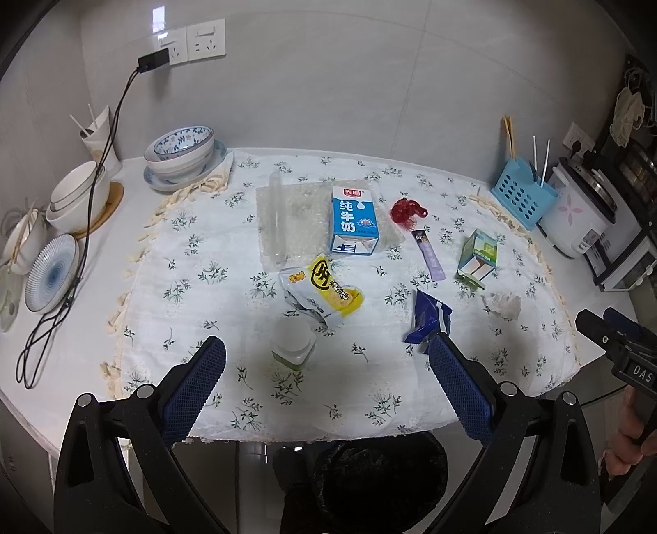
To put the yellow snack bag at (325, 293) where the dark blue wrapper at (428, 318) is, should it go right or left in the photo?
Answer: Right
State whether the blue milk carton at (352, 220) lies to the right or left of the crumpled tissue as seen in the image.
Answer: Left
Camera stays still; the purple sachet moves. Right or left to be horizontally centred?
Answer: Left
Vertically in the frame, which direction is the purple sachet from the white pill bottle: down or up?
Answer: Up
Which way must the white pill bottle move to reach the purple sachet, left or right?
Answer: Right
